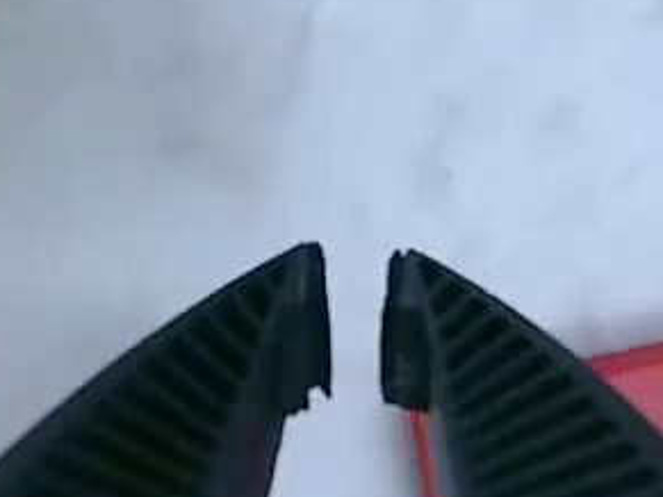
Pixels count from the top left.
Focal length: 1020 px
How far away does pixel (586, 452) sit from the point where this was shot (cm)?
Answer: 9.3 centimetres
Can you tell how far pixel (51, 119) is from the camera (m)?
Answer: 0.163 metres
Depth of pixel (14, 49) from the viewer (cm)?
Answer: 16.1 centimetres
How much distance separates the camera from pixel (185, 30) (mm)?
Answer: 161 millimetres
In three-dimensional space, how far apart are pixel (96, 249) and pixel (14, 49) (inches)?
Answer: 1.3 inches
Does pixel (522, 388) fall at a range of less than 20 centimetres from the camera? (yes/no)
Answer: yes
